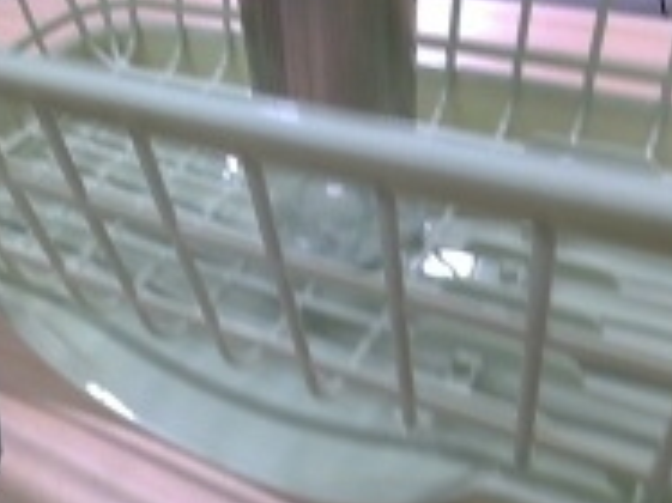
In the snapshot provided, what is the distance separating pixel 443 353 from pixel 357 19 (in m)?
0.111

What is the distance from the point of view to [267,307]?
11.06 inches

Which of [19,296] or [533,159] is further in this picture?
[19,296]

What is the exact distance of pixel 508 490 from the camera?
19.7 cm

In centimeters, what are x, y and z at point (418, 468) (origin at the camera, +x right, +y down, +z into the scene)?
(2.5, 6.6, 23.7)

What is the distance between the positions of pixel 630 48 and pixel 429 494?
0.347m

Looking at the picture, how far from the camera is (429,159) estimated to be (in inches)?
4.98

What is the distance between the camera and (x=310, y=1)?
0.222 m

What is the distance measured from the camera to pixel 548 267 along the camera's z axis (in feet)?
0.464

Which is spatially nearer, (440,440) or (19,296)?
(440,440)

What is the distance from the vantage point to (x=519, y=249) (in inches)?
11.39

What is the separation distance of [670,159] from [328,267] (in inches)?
8.26

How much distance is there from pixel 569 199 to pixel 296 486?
0.162m

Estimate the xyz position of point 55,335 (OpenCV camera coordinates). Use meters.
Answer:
(-0.107, 0.032, 0.291)

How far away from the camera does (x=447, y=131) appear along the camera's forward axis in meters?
0.357

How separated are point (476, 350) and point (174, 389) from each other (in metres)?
0.110

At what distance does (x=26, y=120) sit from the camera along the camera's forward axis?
395 mm

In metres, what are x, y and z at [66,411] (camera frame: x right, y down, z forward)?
(-0.102, 0.060, 0.285)

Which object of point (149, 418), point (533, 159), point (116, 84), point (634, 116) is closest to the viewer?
point (533, 159)

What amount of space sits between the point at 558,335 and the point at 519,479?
55 millimetres

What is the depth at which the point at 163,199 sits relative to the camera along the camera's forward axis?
185 millimetres

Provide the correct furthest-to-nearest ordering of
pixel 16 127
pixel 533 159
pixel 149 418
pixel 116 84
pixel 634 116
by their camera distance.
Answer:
pixel 16 127, pixel 634 116, pixel 149 418, pixel 116 84, pixel 533 159
